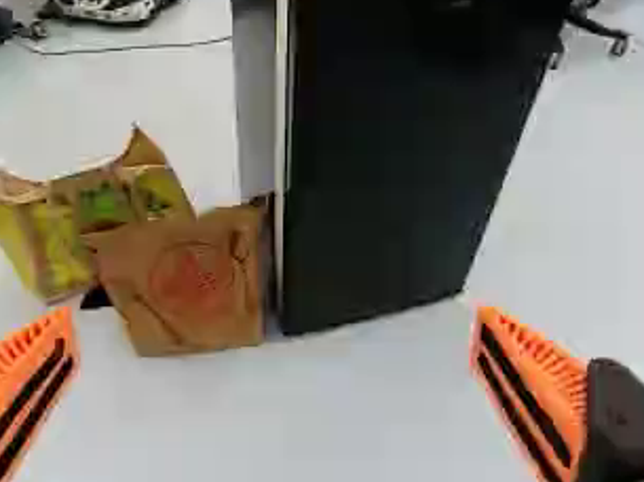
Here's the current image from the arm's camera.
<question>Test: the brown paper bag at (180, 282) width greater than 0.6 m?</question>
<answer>nope</answer>
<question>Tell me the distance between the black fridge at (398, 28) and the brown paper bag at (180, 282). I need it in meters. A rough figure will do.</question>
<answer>0.63 m</answer>
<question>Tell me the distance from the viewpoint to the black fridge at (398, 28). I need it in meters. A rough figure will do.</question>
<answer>0.71 m</answer>
